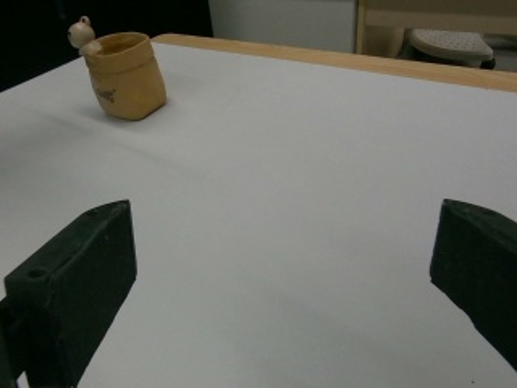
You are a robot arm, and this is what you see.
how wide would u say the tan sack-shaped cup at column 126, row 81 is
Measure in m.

About 0.072 metres

